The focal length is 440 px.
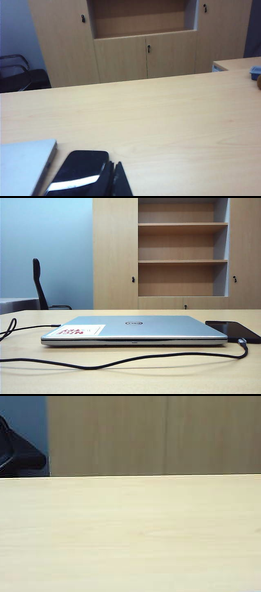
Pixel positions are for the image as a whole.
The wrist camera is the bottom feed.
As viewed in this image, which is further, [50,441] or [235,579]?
[50,441]

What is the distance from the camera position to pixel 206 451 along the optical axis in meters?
1.99

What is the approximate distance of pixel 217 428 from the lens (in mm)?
1954

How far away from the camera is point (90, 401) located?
1.86 meters

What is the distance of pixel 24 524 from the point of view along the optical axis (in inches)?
23.08

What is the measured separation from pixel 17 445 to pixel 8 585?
66.14 inches

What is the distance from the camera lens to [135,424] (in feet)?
6.29

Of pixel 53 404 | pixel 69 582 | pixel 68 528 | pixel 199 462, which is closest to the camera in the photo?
pixel 69 582

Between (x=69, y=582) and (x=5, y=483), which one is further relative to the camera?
(x=5, y=483)

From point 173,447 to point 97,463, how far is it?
13.67 inches

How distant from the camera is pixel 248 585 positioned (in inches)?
17.98

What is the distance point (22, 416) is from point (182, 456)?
0.90 m

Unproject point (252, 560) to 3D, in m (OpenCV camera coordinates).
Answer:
(0.140, 0.076, 0.503)

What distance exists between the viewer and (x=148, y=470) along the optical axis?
2.01 meters

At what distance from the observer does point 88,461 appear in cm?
196.6

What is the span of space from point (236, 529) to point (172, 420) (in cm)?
140.0

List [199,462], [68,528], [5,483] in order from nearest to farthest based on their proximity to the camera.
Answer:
[68,528] < [5,483] < [199,462]

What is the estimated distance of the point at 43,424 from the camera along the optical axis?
2372mm

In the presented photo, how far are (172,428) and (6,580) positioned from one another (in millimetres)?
1548

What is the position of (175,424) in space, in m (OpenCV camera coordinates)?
(0.200, -0.306, 1.932)

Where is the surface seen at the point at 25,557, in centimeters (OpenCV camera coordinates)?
(-11.5, 7.0, 51.0)

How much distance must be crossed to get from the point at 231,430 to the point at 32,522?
1.52 metres

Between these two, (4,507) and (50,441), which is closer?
(4,507)
